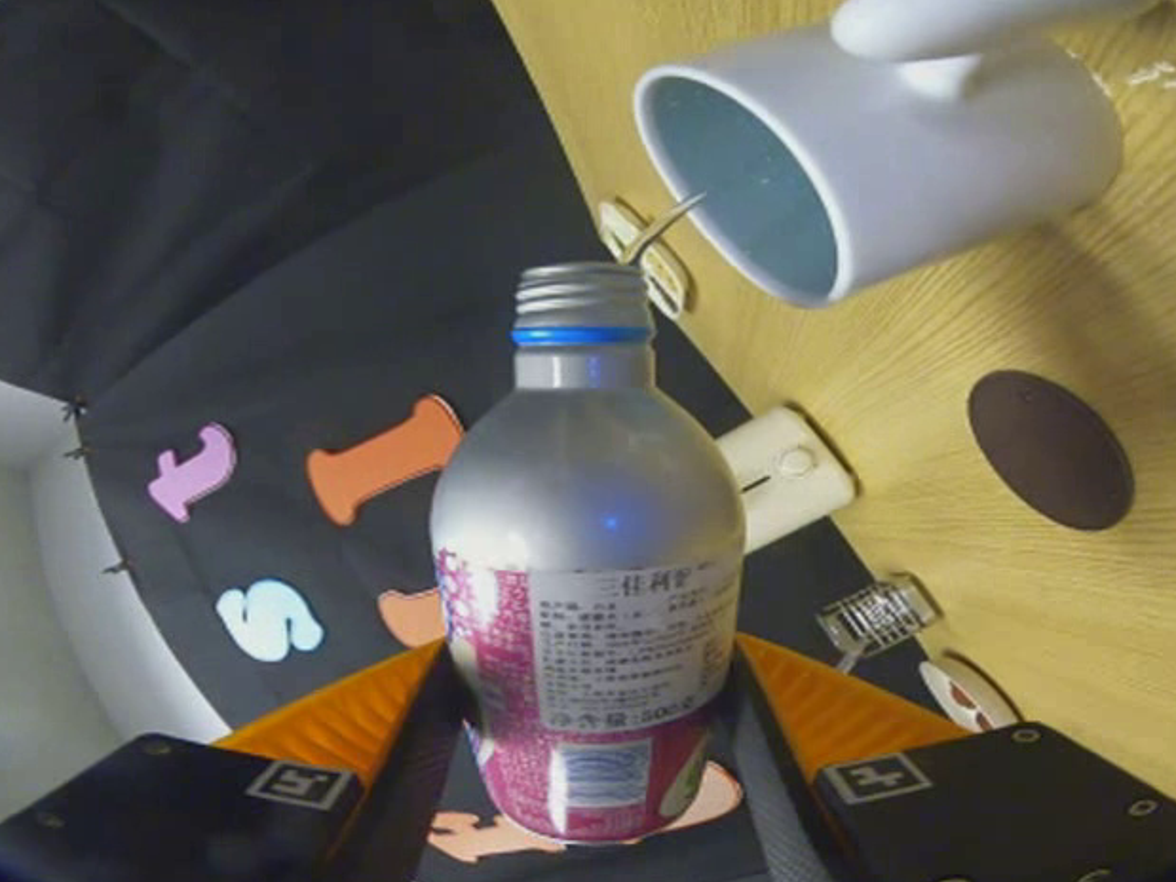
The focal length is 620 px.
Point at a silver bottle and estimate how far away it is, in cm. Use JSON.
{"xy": [584, 519], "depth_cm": 9.8}
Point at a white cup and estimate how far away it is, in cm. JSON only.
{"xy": [888, 134], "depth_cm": 7.2}
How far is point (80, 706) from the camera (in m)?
1.43
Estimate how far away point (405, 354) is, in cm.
96.6
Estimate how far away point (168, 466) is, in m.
1.04
